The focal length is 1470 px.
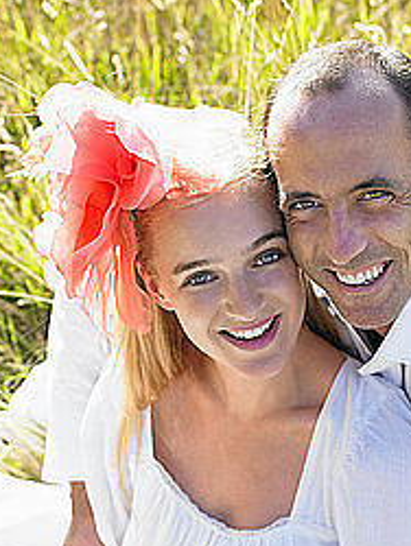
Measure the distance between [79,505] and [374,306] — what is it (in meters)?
0.90

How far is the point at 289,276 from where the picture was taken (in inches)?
88.7

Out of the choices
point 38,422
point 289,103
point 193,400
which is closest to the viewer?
point 289,103

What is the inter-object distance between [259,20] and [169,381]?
4.32 ft

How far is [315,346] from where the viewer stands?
95.9 inches

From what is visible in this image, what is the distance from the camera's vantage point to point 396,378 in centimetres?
236

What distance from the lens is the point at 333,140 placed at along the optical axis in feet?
6.84

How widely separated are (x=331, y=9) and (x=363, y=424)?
5.49 feet

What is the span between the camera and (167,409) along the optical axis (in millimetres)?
2602

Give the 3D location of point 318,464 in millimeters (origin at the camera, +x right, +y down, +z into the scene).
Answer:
(181, 307, 2347)

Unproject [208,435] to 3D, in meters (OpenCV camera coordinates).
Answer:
(0.01, 0.28, 2.53)

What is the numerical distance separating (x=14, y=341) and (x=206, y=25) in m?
0.97

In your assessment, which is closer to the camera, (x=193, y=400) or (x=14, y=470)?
(x=193, y=400)

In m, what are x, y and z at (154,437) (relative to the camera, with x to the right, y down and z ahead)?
(-0.09, 0.29, 2.61)

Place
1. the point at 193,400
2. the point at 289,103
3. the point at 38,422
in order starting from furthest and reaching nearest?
1. the point at 38,422
2. the point at 193,400
3. the point at 289,103

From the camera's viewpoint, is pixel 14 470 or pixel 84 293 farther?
pixel 14 470

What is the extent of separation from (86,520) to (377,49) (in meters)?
1.16

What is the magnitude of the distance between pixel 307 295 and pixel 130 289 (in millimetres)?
286

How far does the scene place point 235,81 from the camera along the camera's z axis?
340cm

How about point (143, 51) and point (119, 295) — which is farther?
point (143, 51)

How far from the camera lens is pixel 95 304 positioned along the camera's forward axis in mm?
2372

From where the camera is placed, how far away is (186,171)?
221 centimetres

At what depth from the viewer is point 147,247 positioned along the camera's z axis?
7.54ft
